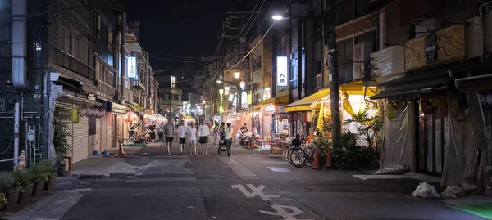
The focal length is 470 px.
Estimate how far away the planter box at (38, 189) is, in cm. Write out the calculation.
Edge pixels: (39, 181), (37, 196)
True span ≈ 35.3 cm
Span in pixels = √((39 - 37)² + (196 - 181)²) = 15 px
Distance = focal length × true span / span in pixels = 470 × 35.3 / 15 = 1106.1 cm
